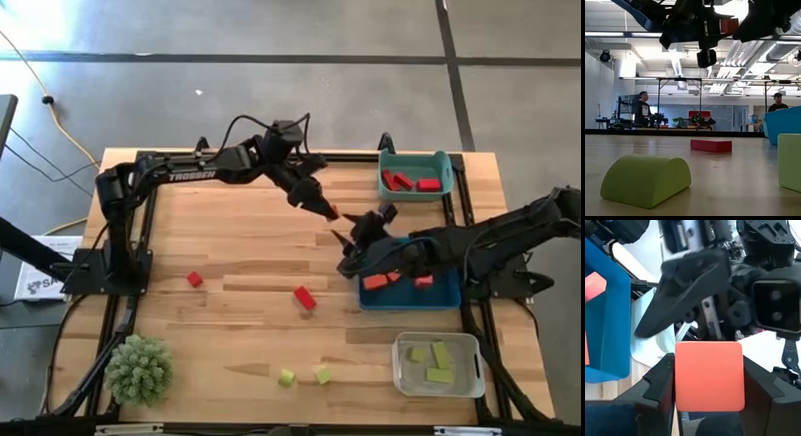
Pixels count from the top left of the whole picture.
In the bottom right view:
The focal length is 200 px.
For the orange cube near (709, 375), is its width over 0.04 meters?
no

Estimate the camera's range to the orange cube near (709, 375). Report lengths in metres.
0.086

